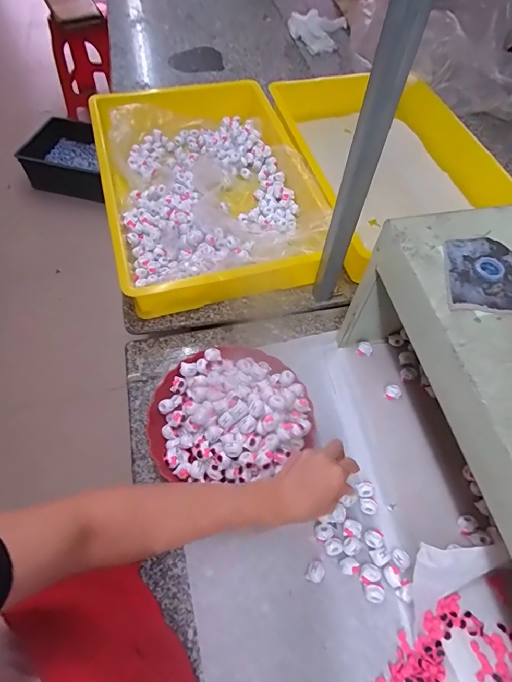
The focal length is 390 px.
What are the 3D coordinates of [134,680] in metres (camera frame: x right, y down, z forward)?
(-0.097, 0.270, 0.309)

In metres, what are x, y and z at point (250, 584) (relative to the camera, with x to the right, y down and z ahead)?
(-0.007, 0.326, 0.520)

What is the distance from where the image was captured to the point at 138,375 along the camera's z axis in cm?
66.7

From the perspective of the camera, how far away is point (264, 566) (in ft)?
1.74

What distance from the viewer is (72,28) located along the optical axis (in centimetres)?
203.0

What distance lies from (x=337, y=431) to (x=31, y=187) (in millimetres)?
2029

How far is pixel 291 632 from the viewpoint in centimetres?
49.5

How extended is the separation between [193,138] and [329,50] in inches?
27.11

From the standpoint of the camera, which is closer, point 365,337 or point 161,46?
point 365,337

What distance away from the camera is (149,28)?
1.31 meters

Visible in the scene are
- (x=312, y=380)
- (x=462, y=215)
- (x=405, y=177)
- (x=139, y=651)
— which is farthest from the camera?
(x=405, y=177)

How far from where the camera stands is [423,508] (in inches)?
21.92

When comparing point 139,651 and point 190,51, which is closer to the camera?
point 139,651

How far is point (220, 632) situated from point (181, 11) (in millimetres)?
1811

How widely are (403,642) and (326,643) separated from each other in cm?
9.8

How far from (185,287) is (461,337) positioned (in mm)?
435

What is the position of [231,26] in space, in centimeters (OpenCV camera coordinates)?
(-8.4, -109.2, 135.1)

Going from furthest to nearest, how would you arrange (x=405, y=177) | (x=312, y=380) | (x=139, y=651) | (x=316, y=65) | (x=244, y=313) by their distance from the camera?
(x=316, y=65)
(x=405, y=177)
(x=244, y=313)
(x=312, y=380)
(x=139, y=651)

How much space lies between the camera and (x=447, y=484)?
56.4cm

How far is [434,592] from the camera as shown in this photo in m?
0.48

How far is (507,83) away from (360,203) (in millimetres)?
939

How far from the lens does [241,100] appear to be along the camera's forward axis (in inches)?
39.83
